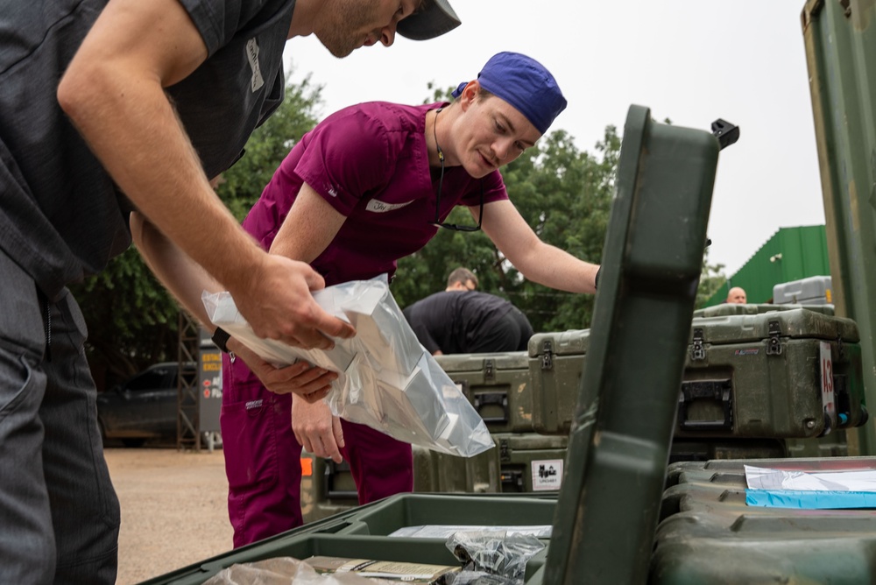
Depth reading at the green shipping container at column 772, row 376?
(A) 117 cm
(B) 210 cm
(C) 65 cm
(D) 375 cm
-> D
What's the depth of the blue surgical cap at column 523, row 87 in this frame?
(A) 593 cm
(B) 1183 cm
(C) 2359 cm
(D) 297 cm
-> D
